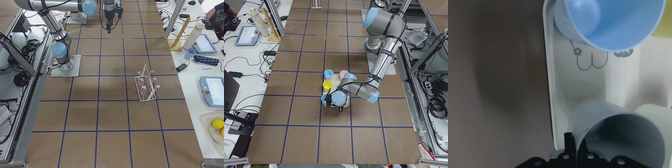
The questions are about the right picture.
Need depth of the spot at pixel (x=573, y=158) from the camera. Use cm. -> ~11 centimeters
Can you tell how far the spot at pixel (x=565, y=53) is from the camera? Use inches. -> ~8 inches
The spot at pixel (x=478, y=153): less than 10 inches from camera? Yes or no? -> yes
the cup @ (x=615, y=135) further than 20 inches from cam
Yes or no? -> no
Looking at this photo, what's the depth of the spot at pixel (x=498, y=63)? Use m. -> ~0.18 meters
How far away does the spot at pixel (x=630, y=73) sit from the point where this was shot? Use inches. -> ~9 inches
